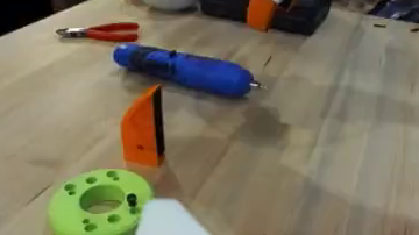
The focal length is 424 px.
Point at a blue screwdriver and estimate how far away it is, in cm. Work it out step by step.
Pixel: (183, 69)
Edges: (112, 55), (257, 85)
Size in pixels = √((257 − 112)² + (85 − 55)²) = 148 px
Real size ≈ 21.5 cm
Depth = focal length × real size ÷ size in pixels = 424 × 21.5 ÷ 148 = 61.6 cm
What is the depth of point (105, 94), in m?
0.56
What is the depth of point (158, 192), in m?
0.42
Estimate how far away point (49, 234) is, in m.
0.36
